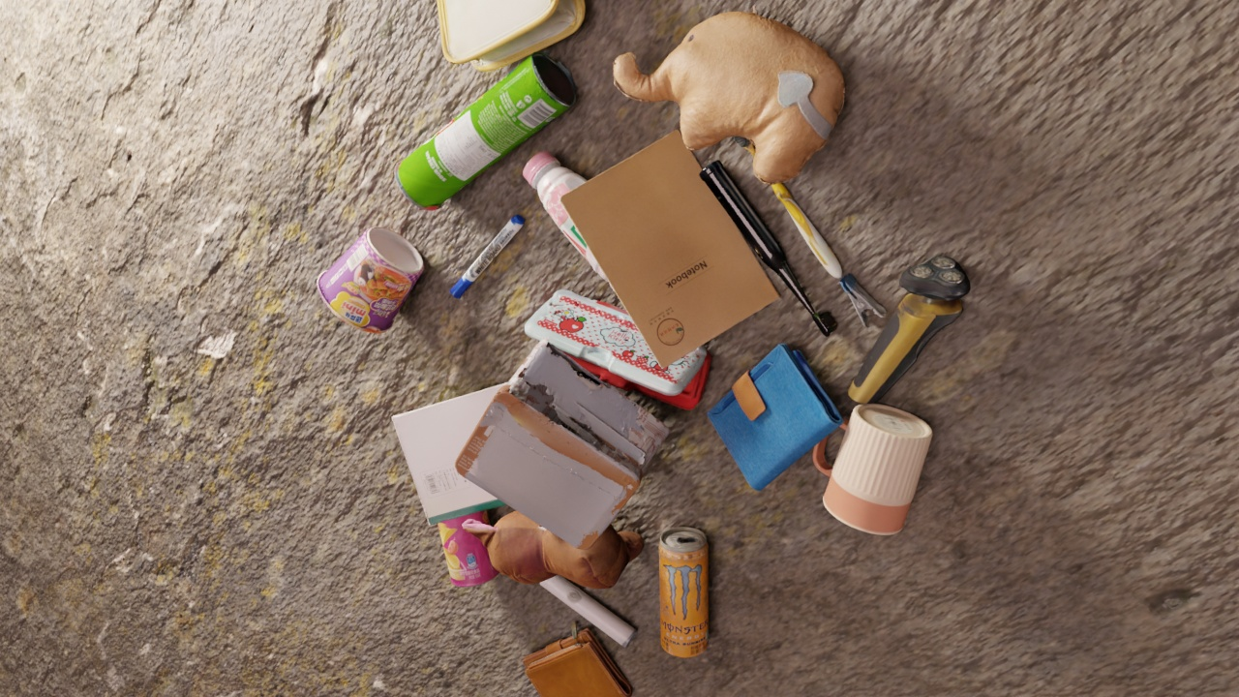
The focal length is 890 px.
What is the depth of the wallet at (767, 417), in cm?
93.1
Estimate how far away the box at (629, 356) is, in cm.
98.6
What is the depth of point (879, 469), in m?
0.857
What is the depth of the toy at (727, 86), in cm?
85.3
